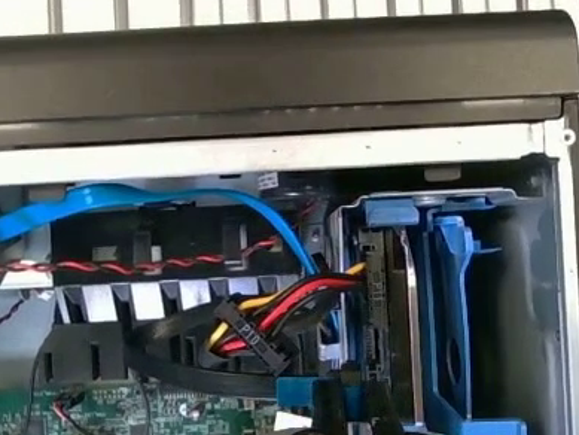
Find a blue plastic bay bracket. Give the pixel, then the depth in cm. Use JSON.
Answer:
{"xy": [456, 319], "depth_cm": 22.0}

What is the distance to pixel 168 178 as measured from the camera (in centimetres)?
18.2

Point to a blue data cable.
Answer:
(98,197)

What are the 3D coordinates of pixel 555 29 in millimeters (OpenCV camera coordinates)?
(83, -58, 180)

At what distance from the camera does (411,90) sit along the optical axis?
17.9cm

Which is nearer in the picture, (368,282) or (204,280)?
(368,282)

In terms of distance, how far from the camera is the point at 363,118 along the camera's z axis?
18.0cm

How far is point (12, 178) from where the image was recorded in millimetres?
181

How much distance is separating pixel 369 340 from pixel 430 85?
3.36 inches

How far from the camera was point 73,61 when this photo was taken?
18.1 centimetres

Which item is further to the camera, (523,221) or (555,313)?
(523,221)

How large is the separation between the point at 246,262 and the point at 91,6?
21.6cm

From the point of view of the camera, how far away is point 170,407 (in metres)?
0.329

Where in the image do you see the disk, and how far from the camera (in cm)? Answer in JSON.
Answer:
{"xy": [377, 313], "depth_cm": 19.5}

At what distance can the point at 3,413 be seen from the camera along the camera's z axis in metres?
0.331

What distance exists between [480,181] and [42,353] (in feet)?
0.640

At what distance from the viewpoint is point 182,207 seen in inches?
9.73

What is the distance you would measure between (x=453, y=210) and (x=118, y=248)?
0.453 feet

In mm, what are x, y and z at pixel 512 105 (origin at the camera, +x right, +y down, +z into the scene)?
(69, -35, 179)

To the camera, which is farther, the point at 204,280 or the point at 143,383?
the point at 143,383
